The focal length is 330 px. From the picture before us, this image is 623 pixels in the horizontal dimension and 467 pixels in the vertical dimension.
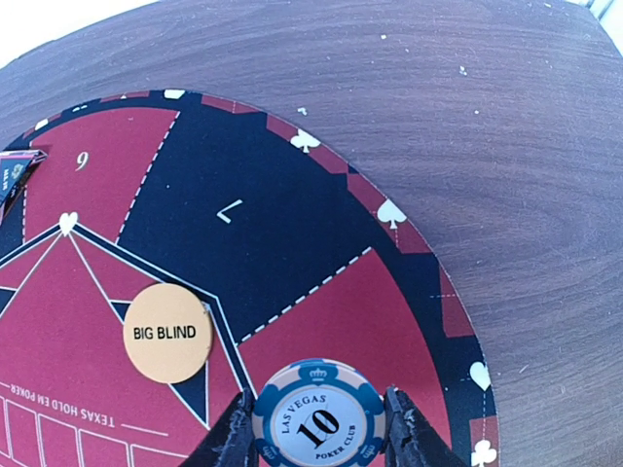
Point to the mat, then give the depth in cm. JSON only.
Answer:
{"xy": [253, 263], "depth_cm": 15.4}

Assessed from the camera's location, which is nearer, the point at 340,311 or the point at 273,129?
the point at 340,311

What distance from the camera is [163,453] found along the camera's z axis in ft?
0.416

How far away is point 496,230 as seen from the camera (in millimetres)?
156

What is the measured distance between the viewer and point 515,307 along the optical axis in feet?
0.473

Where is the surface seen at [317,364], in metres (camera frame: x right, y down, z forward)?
(0.001, 0.038, 0.090)

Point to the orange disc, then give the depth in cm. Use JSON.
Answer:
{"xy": [167, 333], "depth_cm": 14.2}

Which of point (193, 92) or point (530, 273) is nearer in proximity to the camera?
point (530, 273)

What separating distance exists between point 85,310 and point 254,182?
0.120m

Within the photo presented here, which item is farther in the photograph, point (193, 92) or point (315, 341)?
point (193, 92)

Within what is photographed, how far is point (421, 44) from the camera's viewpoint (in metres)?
0.197

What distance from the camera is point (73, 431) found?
129mm

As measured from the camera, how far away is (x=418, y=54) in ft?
0.633

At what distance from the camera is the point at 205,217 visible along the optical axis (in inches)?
6.37

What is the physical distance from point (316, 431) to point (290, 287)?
0.245ft

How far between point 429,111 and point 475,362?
0.458ft

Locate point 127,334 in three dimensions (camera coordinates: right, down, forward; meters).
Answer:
(-0.095, 0.052, 0.142)

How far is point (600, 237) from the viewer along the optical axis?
152 mm

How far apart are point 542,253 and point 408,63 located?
14.2 centimetres

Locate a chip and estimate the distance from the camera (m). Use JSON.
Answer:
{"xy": [318, 416], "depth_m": 0.085}
